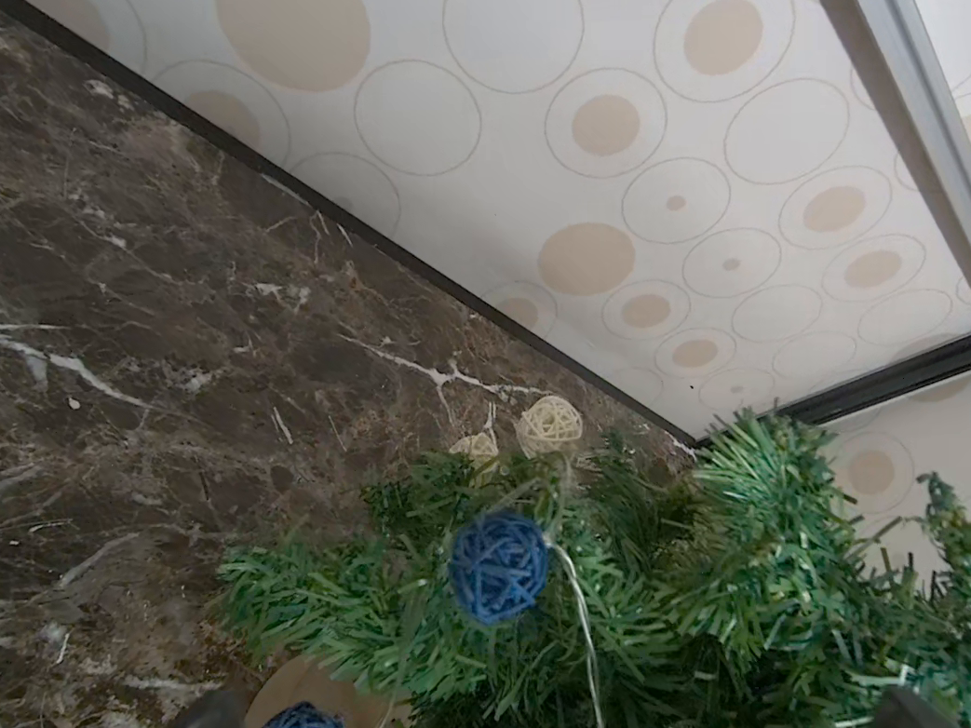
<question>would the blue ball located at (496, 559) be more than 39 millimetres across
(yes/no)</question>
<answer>no</answer>
